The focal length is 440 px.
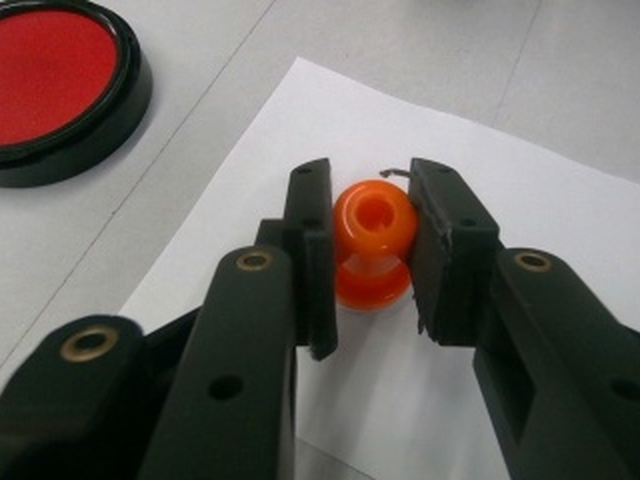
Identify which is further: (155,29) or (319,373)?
(155,29)

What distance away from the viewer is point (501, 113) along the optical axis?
13.9 centimetres

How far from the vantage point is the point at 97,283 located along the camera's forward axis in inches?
4.77

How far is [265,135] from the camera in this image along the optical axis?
13.9cm

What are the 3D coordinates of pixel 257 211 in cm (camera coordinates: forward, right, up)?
(12.8, -1.8, 0.8)

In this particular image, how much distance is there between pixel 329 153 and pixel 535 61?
8.1 cm

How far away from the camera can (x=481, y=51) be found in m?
0.150

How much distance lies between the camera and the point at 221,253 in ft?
0.404

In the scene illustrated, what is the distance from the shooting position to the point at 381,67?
149mm

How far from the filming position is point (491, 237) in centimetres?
7.8

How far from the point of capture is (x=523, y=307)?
63 millimetres

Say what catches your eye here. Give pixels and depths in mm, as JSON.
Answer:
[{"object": "orange stamp", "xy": [375, 241], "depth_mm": 99}]

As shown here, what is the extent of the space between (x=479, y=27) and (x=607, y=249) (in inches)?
3.59

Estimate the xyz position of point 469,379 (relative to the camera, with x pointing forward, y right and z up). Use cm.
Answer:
(10.6, 3.7, -3.5)

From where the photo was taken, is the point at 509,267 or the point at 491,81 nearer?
the point at 509,267

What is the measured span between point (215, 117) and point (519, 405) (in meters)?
0.120

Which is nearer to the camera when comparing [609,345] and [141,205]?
[609,345]
